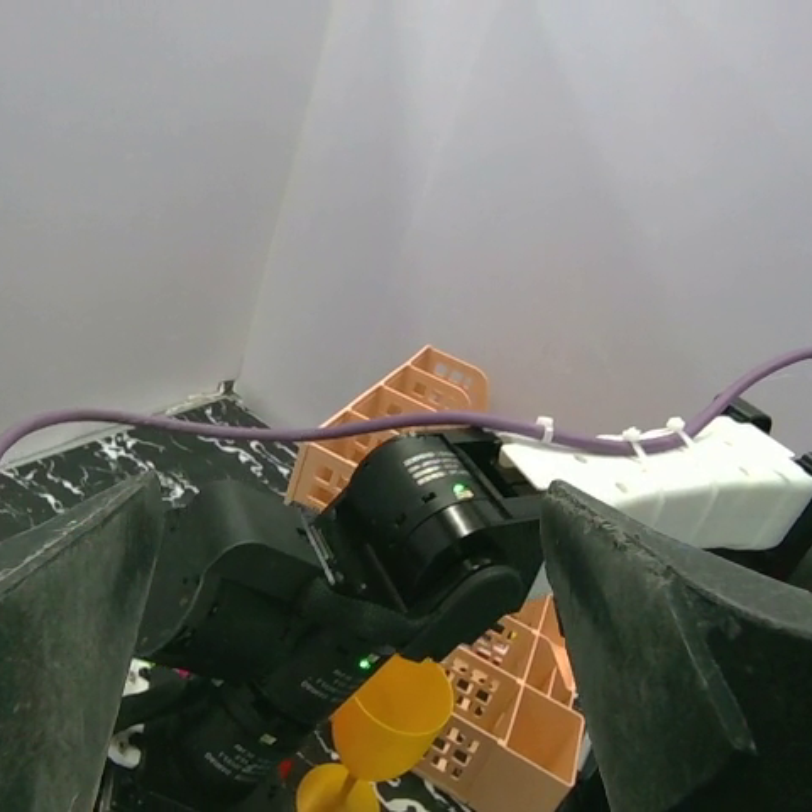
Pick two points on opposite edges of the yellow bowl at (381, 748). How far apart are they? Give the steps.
True span ≈ 10.3 cm
Edges: (346, 768), (444, 669)
Apparent span = √((444 - 346)² + (768 - 669)²) = 139 px
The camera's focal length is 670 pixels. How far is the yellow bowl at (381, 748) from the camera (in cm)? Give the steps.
Depth = focal length · true span / apparent span = 670 · 10.3 / 139 = 49.6 cm
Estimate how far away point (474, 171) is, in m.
0.836
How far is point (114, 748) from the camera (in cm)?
27.3
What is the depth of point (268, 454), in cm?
101.0
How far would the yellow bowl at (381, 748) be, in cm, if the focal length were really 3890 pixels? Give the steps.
Depth = focal length · true span / apparent span = 3890 · 10.3 / 139 = 288.3 cm
